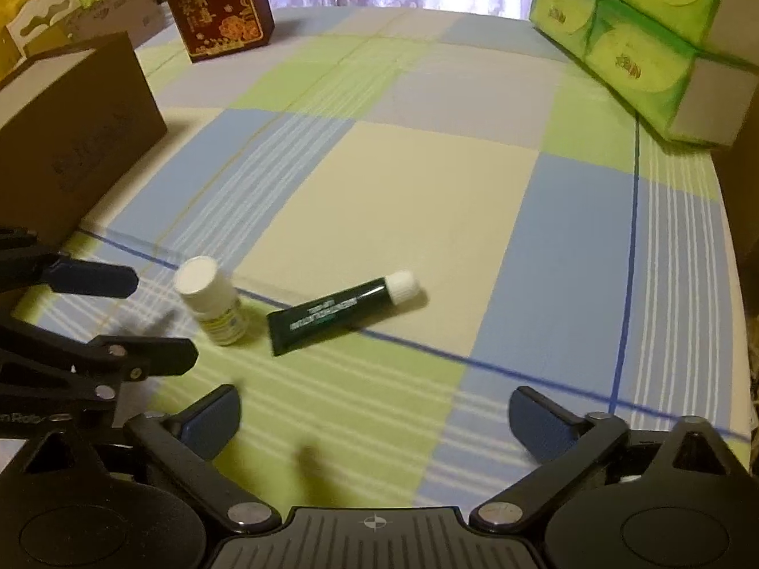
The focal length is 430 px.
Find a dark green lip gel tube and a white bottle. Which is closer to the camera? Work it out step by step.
Dark green lip gel tube: pixel (291, 326), depth: about 21.7 cm
White bottle: pixel (202, 285), depth: about 19.5 cm
Depths: 19.5 < 21.7
Answer: white bottle
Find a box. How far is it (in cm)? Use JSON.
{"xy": [695, 96], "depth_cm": 22.3}
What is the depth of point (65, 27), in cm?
80.4
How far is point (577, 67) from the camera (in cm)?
35.2
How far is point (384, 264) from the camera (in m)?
0.241
